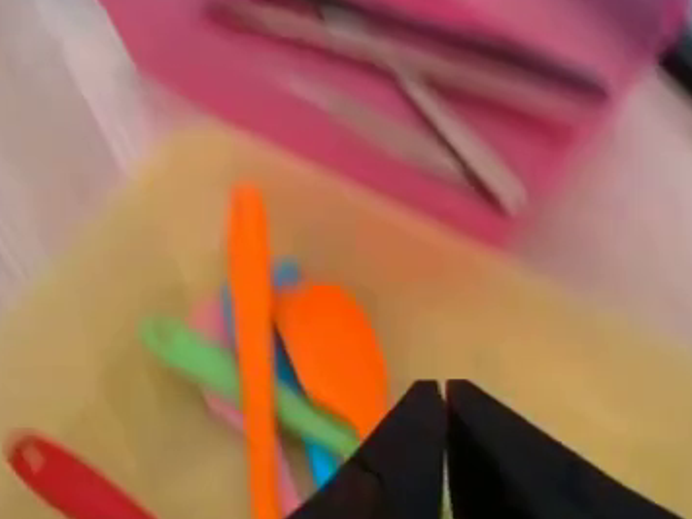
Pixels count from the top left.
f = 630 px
camera to point (222,409) distance pls
(1) 2240 mm (2) 521 mm (3) 251 mm (4) 1080 mm
(3)
Could you check which is nearer to the camera, point (280,166) or point (61,498)?
(1) point (61,498) (2) point (280,166)
(1)
From this vantage point, how far off is point (622,389)?
(1) 265 mm (2) 72 mm (3) 138 mm (4) 509 mm
(1)
What's the distance to point (18,201) from the camera position?
(1) 640 mm (2) 1304 mm (3) 314 mm
(3)
